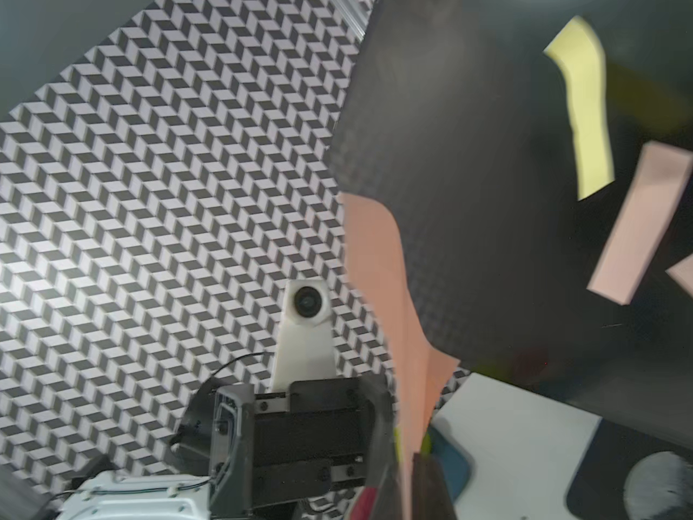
Tell me how far into the scene pixel (549, 344) sits, measured from the camera. Reply in plain English.
Answer: Approximately 28.1cm.
i need the depth for pixel (551, 129)
Reply in plain English.
Answer: Close to 18.4cm.
Checking: how far is pixel (589, 27) from my camera right now? Reply in plain English.
Answer: 14.3cm, roughly.
How far do you reckon pixel (549, 344) is from pixel (20, 370)? Reply in plain English.
Answer: Roughly 84.9cm.
